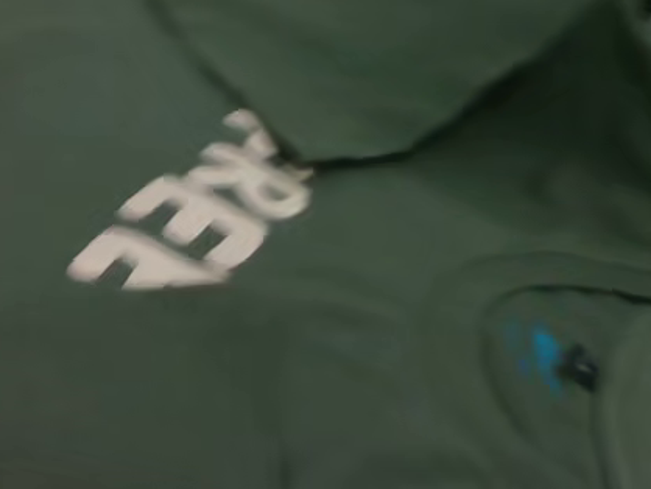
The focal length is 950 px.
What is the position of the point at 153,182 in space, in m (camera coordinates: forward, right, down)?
(0.382, -0.070, -0.025)

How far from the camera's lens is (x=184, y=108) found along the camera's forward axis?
436mm

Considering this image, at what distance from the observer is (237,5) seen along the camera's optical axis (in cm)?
52.8

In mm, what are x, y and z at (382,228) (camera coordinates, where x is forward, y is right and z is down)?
(408, 24, -7)

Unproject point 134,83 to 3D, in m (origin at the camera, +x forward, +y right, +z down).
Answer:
(0.440, -0.089, -0.075)

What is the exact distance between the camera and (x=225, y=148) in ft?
1.37

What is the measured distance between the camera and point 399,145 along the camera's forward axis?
1.522ft

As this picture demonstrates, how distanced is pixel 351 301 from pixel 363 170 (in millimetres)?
101

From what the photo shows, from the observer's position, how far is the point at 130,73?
0.45 metres

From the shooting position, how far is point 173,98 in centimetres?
43.9

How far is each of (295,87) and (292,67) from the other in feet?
0.07

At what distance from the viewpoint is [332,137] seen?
450 millimetres

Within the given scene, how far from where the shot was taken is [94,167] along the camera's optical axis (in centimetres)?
37.8

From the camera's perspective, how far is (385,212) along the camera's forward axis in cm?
41.7

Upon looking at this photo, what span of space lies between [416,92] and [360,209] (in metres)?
0.12

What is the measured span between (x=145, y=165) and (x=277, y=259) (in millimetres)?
71

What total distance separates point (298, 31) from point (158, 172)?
0.17m
